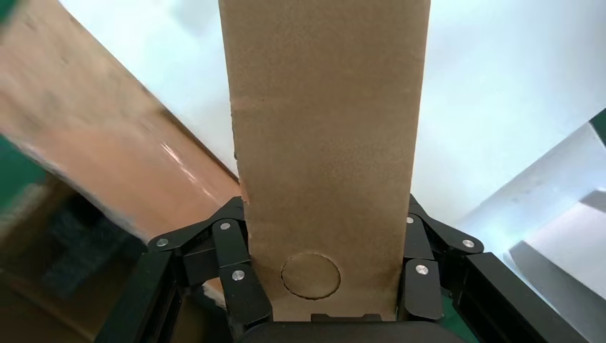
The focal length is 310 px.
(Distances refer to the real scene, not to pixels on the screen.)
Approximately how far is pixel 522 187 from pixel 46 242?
0.973 meters

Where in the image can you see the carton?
(326, 143)

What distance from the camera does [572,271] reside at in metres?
0.670

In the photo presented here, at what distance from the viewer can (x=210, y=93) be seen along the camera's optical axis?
0.389m

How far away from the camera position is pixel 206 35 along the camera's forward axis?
36.8cm

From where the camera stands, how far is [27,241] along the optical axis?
0.436 m

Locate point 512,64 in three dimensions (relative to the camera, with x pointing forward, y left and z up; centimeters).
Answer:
(40.2, -27.3, 14.5)

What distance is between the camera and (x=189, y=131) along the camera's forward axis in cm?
40.1

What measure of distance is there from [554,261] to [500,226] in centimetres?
12.9

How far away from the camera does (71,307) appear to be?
1.536ft

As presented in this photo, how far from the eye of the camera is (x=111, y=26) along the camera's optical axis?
35.7cm

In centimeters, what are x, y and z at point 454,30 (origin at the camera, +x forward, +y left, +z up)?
(38.6, -18.9, 18.1)

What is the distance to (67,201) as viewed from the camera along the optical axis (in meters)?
0.431

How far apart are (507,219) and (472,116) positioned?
508 millimetres

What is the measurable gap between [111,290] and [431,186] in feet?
1.680
